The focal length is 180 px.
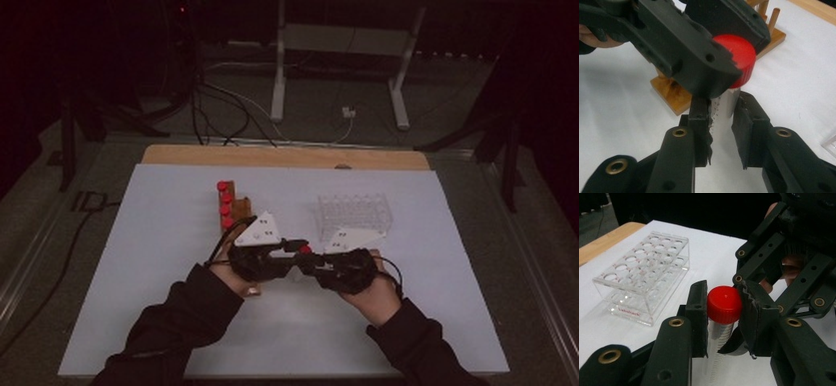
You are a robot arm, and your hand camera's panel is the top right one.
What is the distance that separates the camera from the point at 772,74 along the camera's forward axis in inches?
10.87

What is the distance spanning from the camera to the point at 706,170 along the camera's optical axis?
0.194 m

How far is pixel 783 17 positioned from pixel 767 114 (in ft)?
0.795

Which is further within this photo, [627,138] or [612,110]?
[612,110]

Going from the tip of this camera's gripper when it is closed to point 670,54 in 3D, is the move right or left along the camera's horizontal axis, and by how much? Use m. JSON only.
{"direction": "left", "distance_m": 0.018}

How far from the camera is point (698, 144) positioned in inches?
3.06

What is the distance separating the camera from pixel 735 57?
0.214 feet

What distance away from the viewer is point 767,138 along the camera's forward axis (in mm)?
73

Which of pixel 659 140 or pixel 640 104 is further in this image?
pixel 640 104

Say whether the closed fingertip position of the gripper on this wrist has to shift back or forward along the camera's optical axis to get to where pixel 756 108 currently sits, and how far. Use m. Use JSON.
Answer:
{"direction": "back", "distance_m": 0.029}

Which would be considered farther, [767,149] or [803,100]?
[803,100]

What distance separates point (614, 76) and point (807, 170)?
0.293 meters

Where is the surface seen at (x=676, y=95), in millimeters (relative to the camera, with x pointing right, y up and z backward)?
(-42, 2, -236)

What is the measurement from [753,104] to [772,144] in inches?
0.99

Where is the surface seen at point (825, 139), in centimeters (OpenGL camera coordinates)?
(14.3, -5.2, -21.4)

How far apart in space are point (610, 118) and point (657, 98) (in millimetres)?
67

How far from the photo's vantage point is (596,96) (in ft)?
0.834

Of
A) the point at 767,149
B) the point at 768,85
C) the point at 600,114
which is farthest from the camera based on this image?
the point at 768,85

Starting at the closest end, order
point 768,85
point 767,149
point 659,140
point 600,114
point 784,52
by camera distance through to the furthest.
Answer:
point 767,149 → point 659,140 → point 600,114 → point 768,85 → point 784,52

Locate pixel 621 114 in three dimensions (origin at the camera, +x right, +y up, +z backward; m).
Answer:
(-0.118, -0.025, -0.236)

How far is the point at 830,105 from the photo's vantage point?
0.795ft

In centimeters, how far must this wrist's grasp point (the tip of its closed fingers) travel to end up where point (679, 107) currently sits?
12.1

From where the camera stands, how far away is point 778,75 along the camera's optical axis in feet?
0.903

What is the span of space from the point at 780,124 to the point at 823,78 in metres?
0.116

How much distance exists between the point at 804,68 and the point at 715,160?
208 millimetres

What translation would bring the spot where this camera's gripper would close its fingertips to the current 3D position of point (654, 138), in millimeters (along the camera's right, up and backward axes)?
(-72, -46, -103)

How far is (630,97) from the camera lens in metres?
0.253
